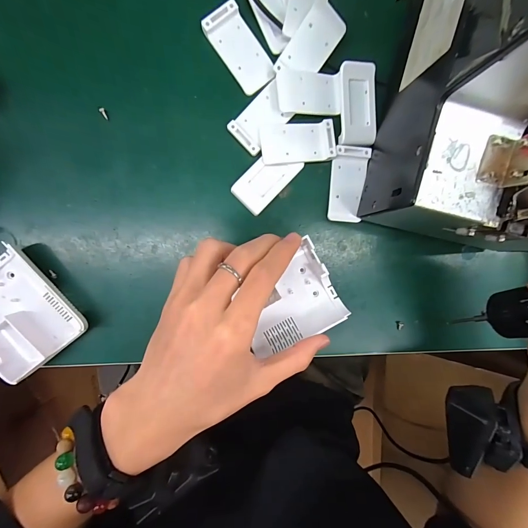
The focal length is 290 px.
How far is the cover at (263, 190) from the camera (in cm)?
22.3
